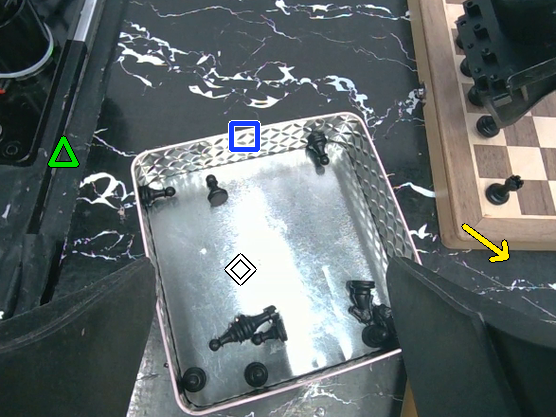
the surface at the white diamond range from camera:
30.4 centimeters
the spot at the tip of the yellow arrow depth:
33.3 centimeters
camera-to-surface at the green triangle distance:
34.0 centimeters
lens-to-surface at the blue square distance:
30.2 centimeters
